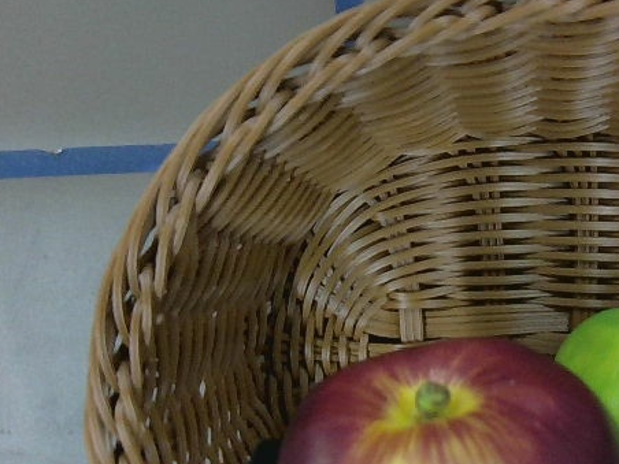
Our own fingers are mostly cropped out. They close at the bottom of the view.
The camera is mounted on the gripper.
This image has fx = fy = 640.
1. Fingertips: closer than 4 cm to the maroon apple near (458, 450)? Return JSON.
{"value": true}
